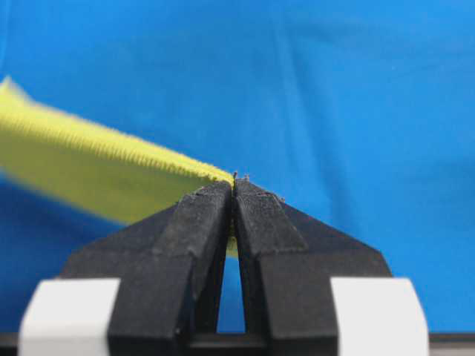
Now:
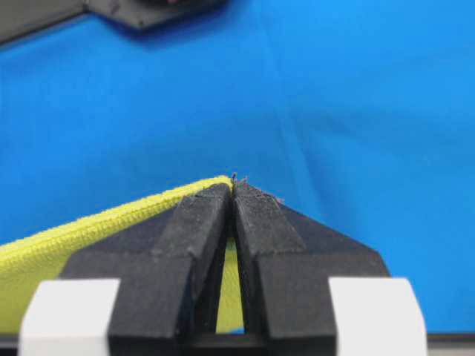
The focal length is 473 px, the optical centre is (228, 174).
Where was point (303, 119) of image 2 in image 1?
[299, 25]
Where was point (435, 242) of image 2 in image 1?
[392, 124]
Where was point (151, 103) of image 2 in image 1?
out of view
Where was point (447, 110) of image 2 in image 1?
[416, 30]
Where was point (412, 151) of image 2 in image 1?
[384, 58]
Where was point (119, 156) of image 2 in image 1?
[139, 39]
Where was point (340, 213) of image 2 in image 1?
[321, 98]
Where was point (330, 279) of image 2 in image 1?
on the gripper
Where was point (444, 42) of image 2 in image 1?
out of view
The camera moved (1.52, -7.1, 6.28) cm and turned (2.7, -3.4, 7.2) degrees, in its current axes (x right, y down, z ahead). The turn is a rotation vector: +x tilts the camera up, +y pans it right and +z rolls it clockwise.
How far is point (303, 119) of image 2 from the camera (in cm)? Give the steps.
Match in image 1: (299, 25)
Lens distortion: small
Corrected for the turn = (299, 25) rotated by (-2.7, 3.4, -7.2) degrees = (309, 38)
Shift in y = 38 − 119 = -81 px
Pixels from centre = 38 − 174 = -136 px
Depth = (focal length × move down − pixels from centre × move ahead) / shift = (473 × (-7.1) − (-136) × 6.28) / (-81) = (-3358.3 − (-854.08)) / (-81) = -2504.22 / (-81) = 30.9 cm
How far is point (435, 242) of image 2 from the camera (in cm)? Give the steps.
Match in image 1: (392, 124)
Lens distortion: small
Corrected for the turn = (392, 124) rotated by (-2.7, 3.4, -7.2) degrees = (417, 123)
Shift in y = 123 − 242 = -119 px
Pixels from centre = 123 − 174 = -51 px
Depth = (focal length × move down − pixels from centre × move ahead) / shift = (473 × (-7.1) − (-51) × 6.28) / (-119) = (-3358.3 − (-320.28)) / (-119) = -3038.02 / (-119) = 25.5 cm
